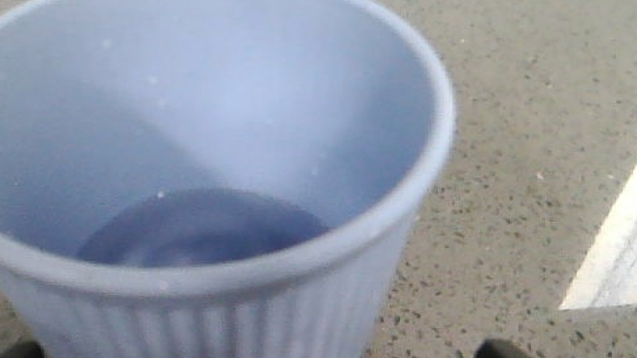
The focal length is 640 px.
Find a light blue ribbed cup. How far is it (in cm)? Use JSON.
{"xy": [126, 88], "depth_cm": 13.2}
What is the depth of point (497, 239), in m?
0.224
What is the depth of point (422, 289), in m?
0.208
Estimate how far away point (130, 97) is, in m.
0.133
